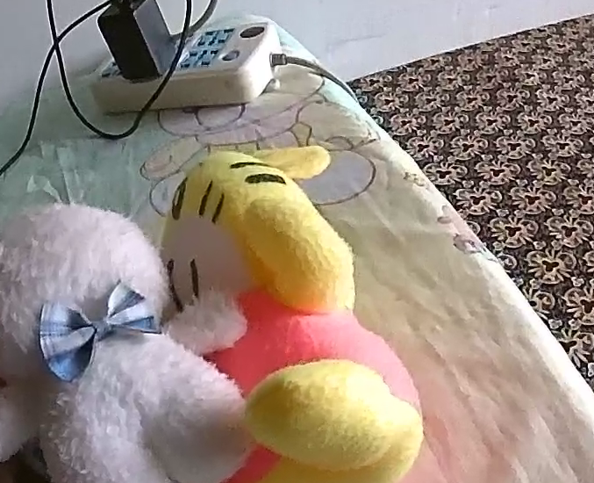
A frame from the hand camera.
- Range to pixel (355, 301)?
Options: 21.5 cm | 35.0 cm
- 35.0 cm
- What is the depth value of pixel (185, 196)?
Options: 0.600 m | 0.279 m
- 0.279 m
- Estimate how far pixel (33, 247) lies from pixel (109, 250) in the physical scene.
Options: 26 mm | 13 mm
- 26 mm
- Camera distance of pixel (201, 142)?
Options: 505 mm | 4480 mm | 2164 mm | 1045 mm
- 505 mm
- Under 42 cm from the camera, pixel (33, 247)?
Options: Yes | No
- Yes
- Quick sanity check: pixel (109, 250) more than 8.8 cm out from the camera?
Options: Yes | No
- Yes
